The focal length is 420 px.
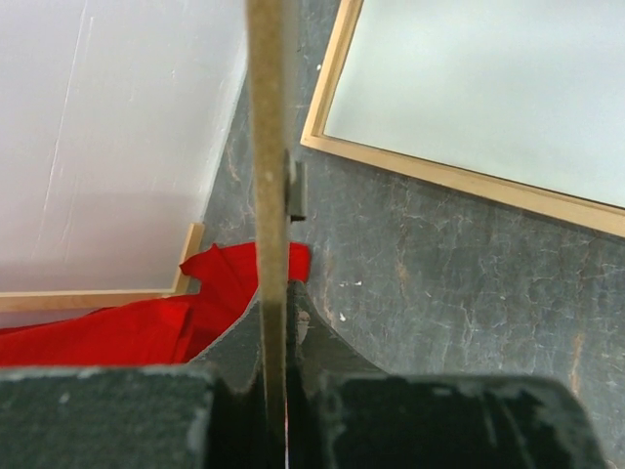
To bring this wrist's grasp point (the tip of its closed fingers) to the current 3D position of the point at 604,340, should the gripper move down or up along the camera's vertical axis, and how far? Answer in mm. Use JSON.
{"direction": "down", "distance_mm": 65}

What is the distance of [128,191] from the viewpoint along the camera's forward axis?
62.2cm

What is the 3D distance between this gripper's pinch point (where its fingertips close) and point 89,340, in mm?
225

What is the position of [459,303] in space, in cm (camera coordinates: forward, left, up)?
(42.1, -14.3, -6.7)

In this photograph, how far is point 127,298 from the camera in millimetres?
659

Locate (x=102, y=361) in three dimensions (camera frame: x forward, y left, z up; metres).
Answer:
(0.295, 0.152, -0.091)

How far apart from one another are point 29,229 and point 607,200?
65.0 cm

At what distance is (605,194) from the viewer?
0.352 meters

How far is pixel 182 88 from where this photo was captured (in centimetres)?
62.2

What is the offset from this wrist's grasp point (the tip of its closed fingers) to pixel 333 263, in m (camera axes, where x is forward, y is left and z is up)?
(0.375, -0.036, -0.016)

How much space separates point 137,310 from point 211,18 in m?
0.468

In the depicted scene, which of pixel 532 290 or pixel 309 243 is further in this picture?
pixel 309 243

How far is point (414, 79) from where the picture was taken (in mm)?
467

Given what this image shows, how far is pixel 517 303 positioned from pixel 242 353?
36.6 centimetres

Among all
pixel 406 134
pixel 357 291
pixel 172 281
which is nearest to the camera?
pixel 406 134

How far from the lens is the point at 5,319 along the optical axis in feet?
1.770

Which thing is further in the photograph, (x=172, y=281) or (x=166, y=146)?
(x=172, y=281)

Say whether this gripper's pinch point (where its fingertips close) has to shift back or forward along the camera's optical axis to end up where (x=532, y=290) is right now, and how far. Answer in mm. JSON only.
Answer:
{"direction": "forward", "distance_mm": 232}

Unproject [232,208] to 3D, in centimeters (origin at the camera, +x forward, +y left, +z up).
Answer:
(65.5, 12.5, 4.0)

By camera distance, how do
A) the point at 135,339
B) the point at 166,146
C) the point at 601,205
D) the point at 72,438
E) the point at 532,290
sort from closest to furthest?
the point at 72,438
the point at 135,339
the point at 601,205
the point at 532,290
the point at 166,146

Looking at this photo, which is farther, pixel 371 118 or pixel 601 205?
pixel 371 118

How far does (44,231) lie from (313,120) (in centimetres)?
39.8

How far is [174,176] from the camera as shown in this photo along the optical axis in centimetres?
66.4

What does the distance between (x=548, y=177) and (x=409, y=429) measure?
0.406 metres

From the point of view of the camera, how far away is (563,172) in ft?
1.219

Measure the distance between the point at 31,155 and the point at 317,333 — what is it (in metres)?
0.571

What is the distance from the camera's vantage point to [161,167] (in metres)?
0.645
